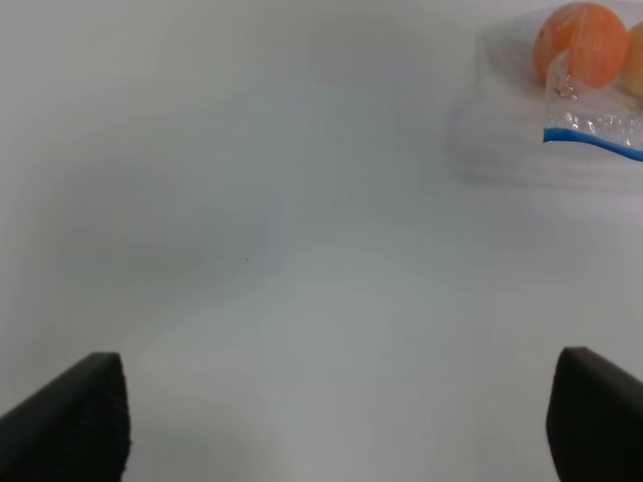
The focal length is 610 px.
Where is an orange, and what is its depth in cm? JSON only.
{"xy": [586, 30], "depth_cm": 41.6}
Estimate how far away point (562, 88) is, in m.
0.434
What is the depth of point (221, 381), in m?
0.381
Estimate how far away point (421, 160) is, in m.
0.448
